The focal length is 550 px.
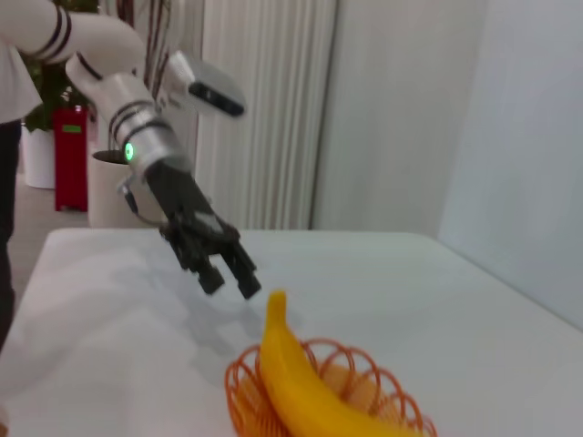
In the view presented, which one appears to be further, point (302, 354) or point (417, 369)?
point (417, 369)

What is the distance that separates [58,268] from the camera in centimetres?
66.6

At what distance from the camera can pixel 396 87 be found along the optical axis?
4.735 ft

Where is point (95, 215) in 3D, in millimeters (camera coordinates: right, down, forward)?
(-955, -20, 2623)

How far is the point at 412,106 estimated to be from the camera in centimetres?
136.0

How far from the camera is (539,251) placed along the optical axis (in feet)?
2.354

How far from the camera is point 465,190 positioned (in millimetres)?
880

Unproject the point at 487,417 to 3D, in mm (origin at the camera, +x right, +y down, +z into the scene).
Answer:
(155, 162, 455)

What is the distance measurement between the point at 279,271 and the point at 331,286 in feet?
0.246

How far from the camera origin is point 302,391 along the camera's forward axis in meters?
0.386

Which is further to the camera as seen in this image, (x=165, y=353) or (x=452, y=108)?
(x=452, y=108)

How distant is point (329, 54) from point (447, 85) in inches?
30.48

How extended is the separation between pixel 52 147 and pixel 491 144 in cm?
330.9

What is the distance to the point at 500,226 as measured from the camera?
2.601 ft

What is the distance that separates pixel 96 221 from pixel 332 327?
2.271 meters

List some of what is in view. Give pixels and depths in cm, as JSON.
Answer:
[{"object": "basket", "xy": [242, 391], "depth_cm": 41.4}, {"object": "banana", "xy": [301, 383], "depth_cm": 39.2}]

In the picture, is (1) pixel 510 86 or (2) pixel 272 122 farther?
(2) pixel 272 122

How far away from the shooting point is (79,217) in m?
3.137
